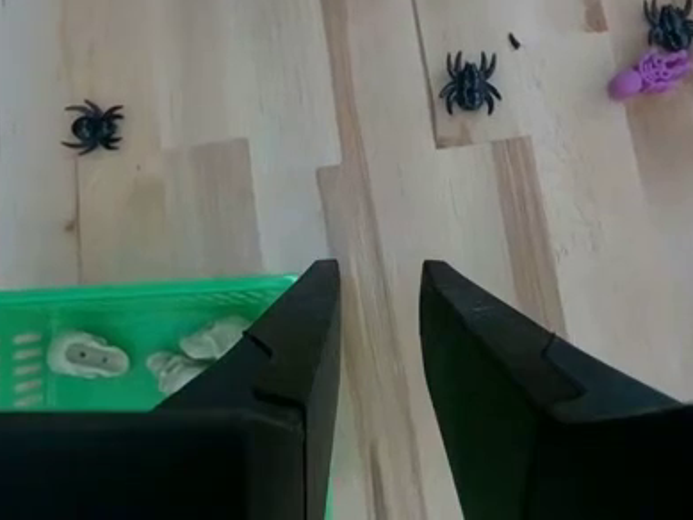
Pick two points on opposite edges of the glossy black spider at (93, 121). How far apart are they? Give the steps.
True span ≈ 2.4 cm
Edge pixels: (90, 151), (95, 103)
Span in pixels = √((95 − 90)² + (151 − 103)²) = 48 px
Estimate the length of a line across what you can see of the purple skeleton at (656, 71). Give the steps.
True span ≈ 3.4 cm
Edge pixels: (614, 79), (691, 65)
Span in pixels = √((691 − 614)² + (79 − 65)²) = 78 px
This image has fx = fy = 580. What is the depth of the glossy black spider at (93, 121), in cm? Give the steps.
Depth = focal length × true span / span in pixels = 580 × 2.4 / 48 = 29.0 cm
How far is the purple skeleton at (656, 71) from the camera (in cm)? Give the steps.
Depth = focal length × true span / span in pixels = 580 × 3.4 / 78 = 25.3 cm
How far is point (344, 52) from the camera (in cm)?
27.7
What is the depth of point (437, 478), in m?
0.25
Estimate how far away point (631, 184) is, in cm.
25.5
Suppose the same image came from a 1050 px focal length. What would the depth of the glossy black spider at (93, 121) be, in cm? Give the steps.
Depth = focal length × true span / span in pixels = 1050 × 2.4 / 48 = 52.5 cm
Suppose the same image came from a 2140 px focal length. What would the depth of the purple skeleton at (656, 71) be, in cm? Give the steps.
Depth = focal length × true span / span in pixels = 2140 × 3.4 / 78 = 93.3 cm
